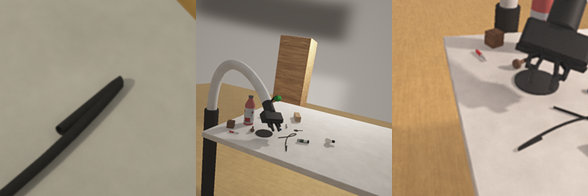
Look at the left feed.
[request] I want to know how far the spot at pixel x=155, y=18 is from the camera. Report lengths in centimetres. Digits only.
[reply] 31.1
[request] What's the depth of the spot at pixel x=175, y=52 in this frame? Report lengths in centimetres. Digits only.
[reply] 29.4
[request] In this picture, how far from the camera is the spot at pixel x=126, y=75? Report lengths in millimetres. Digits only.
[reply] 276
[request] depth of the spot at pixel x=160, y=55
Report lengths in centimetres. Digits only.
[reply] 29.1
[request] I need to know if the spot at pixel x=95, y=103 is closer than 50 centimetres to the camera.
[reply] yes
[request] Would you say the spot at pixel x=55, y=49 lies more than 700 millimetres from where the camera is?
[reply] no
